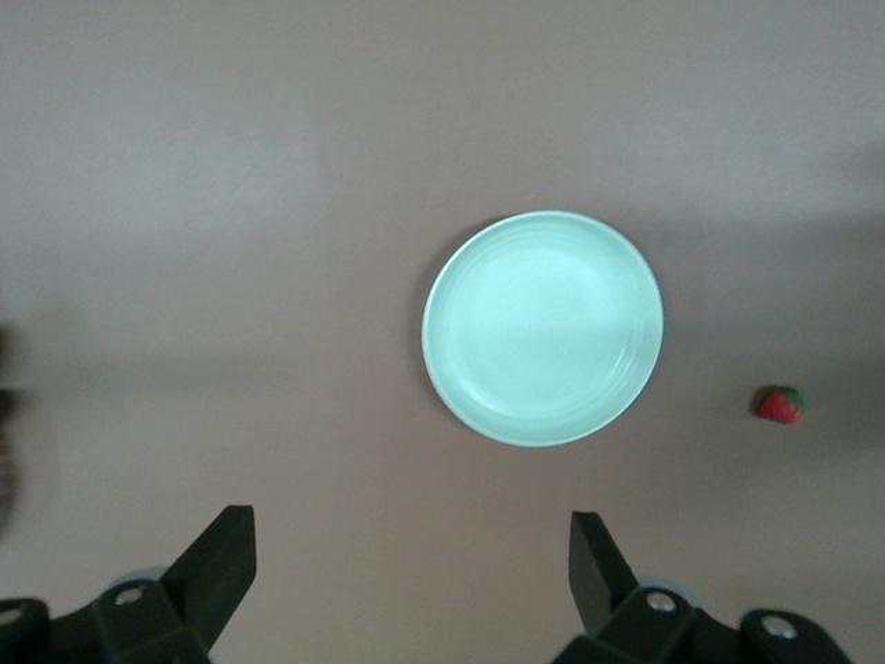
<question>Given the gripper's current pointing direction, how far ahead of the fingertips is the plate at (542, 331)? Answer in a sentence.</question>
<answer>The approach-axis offset between the TCP and the plate is 30.4 cm.</answer>
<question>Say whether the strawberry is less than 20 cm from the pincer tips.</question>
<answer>nope</answer>
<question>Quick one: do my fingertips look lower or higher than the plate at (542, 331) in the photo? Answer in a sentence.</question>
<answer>In the photo, the fingertips appear lower than the plate at (542, 331).</answer>
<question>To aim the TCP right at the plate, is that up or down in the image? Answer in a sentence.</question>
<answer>In the wrist camera image, pointing straight at the plate requires the gripper to move up.</answer>
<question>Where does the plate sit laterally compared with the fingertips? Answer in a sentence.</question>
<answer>To line the gripper up with the plate, it needs to move 9.3 cm to the right.</answer>
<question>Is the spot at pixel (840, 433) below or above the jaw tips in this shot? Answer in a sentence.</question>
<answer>The spot at pixel (840, 433) appears above the jaw tips in the shot.</answer>
